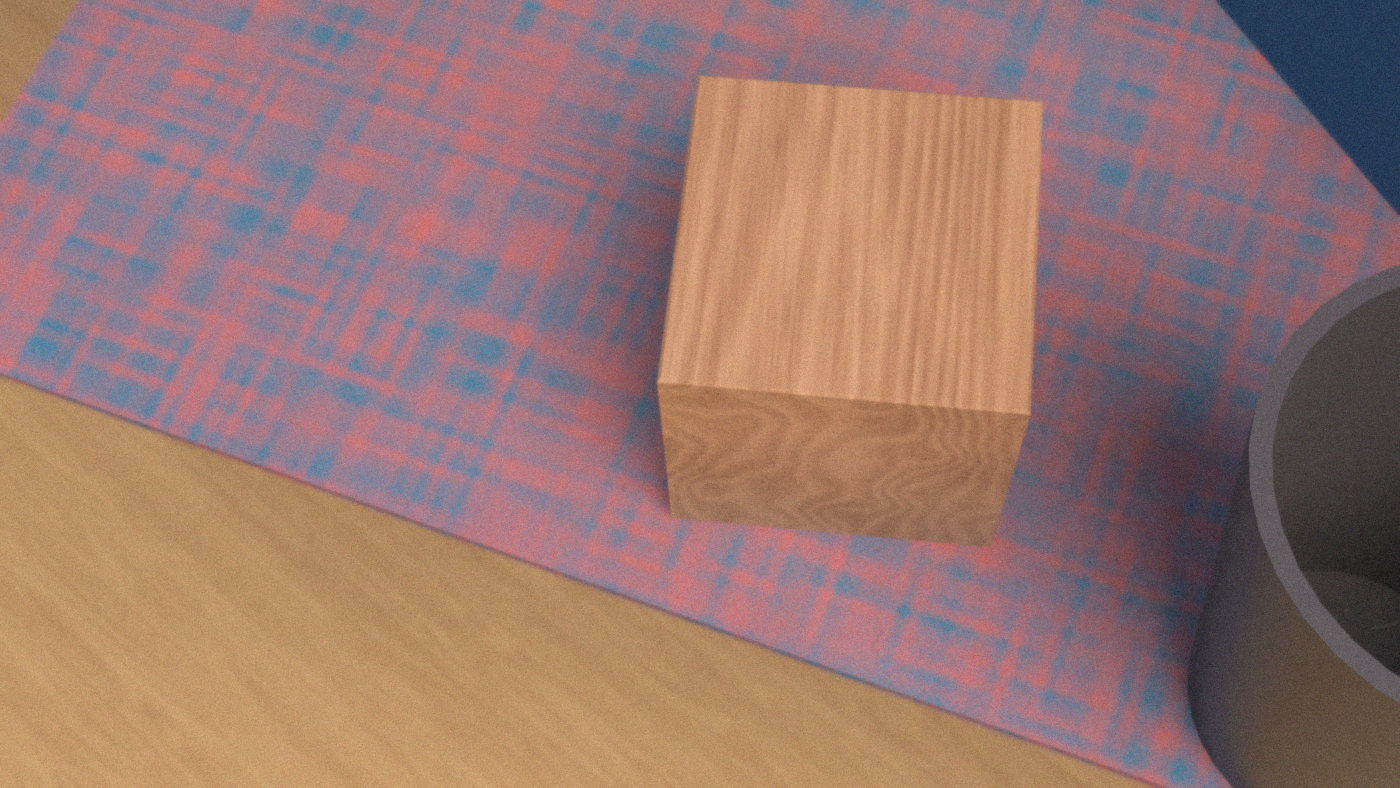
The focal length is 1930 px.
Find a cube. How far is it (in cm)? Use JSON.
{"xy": [851, 309], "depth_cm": 30.1}
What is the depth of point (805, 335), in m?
0.299
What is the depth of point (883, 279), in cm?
30.3
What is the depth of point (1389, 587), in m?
0.334
